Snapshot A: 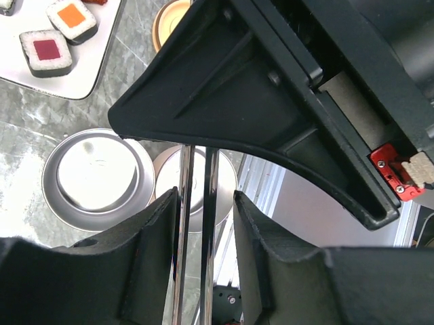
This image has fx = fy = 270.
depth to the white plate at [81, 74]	12 inches.
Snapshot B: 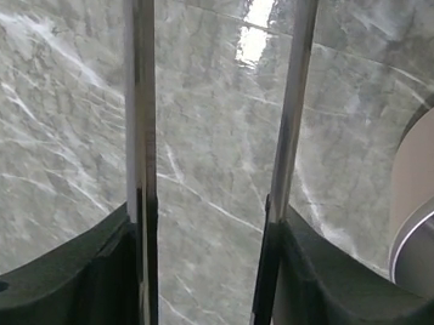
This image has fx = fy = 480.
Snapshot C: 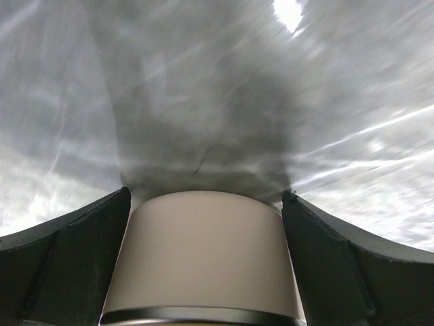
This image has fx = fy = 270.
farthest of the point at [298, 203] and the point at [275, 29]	The point at [298, 203].
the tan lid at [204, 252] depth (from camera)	4 inches.
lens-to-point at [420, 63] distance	3 inches.
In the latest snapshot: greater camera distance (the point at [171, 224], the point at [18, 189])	The point at [18, 189].
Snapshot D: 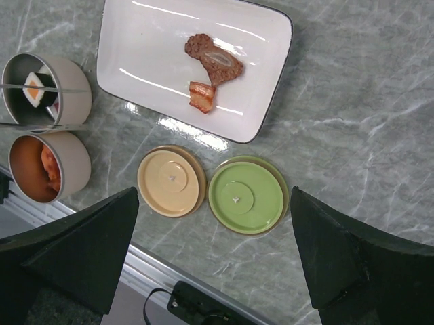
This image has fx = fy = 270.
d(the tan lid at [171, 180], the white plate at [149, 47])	7 inches.
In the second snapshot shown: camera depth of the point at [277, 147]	10 inches.
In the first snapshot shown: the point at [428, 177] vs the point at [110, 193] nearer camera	The point at [428, 177].
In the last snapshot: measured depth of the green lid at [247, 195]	14 inches.
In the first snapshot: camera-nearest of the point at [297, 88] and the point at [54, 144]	The point at [297, 88].
